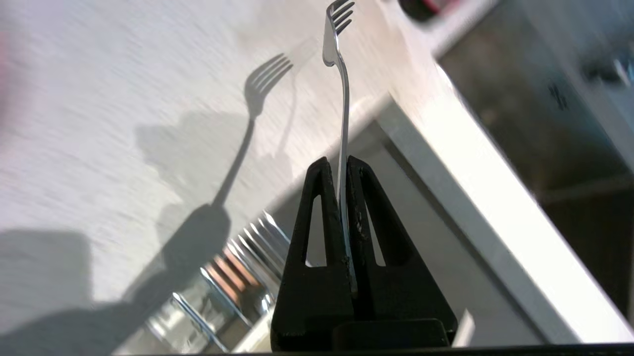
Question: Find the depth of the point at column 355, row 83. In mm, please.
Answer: 298 millimetres.

